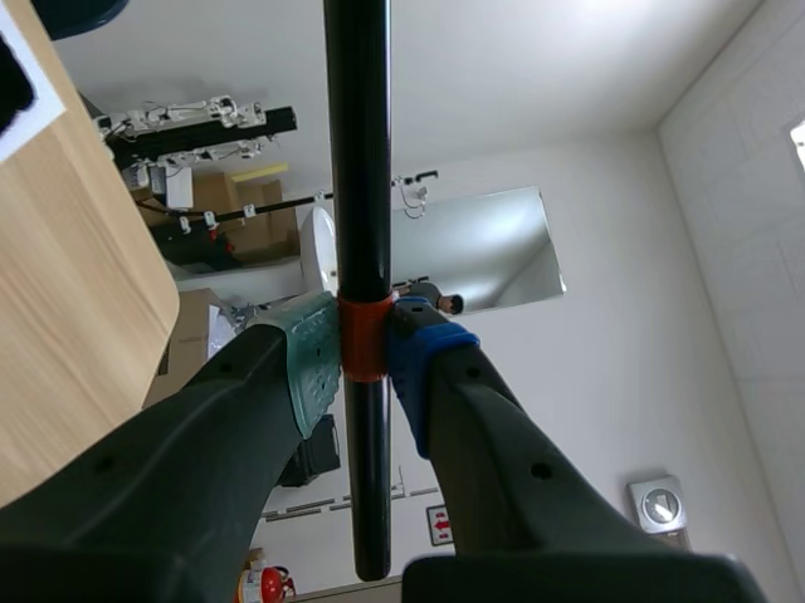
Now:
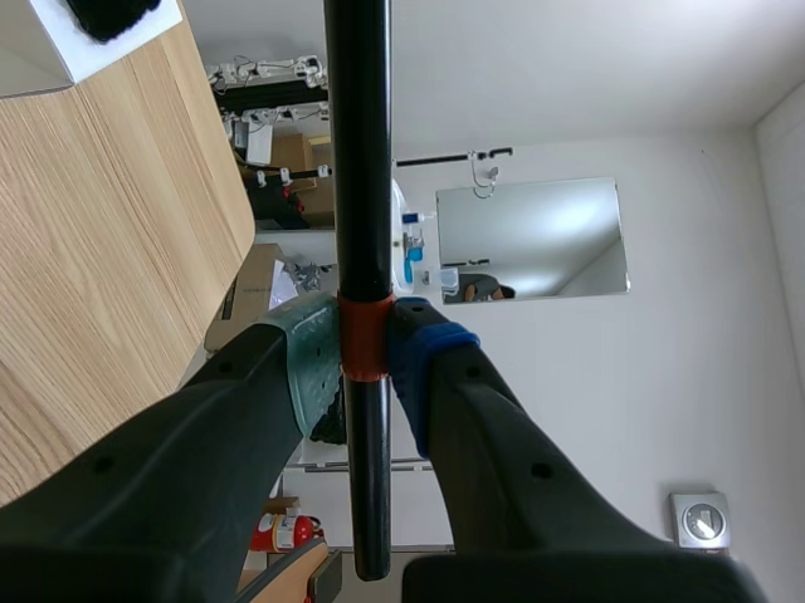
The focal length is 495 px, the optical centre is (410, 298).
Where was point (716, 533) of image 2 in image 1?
[673, 515]
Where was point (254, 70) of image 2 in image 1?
[165, 115]
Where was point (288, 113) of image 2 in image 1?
[206, 154]
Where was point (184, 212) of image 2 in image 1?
[94, 301]
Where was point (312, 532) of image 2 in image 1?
[281, 583]
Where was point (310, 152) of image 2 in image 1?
[234, 191]
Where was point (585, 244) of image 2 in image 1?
[518, 253]
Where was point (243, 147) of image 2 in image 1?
[162, 193]
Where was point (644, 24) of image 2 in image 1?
[546, 43]
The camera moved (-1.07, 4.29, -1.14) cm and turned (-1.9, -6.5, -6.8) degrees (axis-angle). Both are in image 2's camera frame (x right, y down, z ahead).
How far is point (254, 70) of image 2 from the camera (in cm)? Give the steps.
Same point in image 1: (165, 115)
Lens distortion: small
Corrected for the turn = (165, 115) rotated by (1.9, 6.5, 6.8) degrees = (252, 81)
Parallax in y = 81 - 70 = 11 px
Pixels from centre = 81 - 298 = -217 px
Depth = (focal length * move down - pixels from centre * move ahead) / parallax = (495 * 4.29 - (-217) * (-1.14)) / 11 = (2123.55 - 247.38) / 11 = 1876.17 / 11 = 170.6 cm
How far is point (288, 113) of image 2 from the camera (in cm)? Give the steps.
Same point in image 1: (206, 154)
Lens distortion: small
Corrected for the turn = (206, 154) rotated by (1.9, 6.5, 6.8) degrees = (286, 122)
Parallax in y = 122 - 113 = 9 px, too small to triangulate
Estimated depth ≈ 201.1 cm
